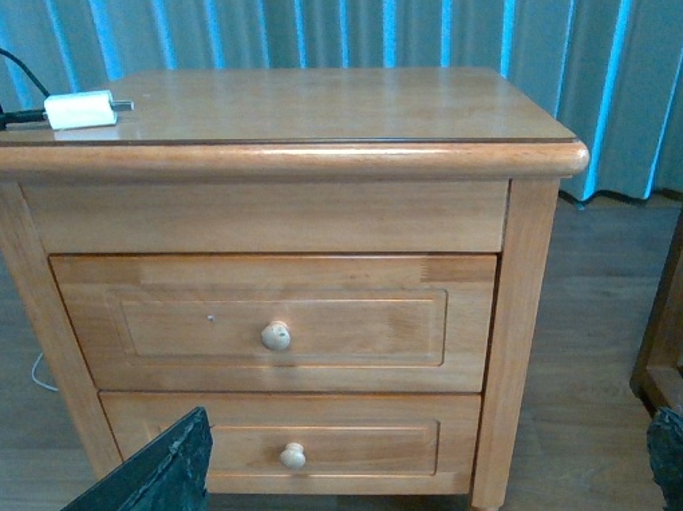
Query: Edge to edge, how wide is the small white charger block at (87, 107)?
Result: 0.025 metres wide.
Query: I'd like the distance from the camera to the small white charger block at (87, 107).
Result: The small white charger block at (87, 107) sits about 0.410 metres away.
Query: How far into the scene is the pale knob at (292, 458), counting from the camera?
Result: I'd estimate 0.533 metres.
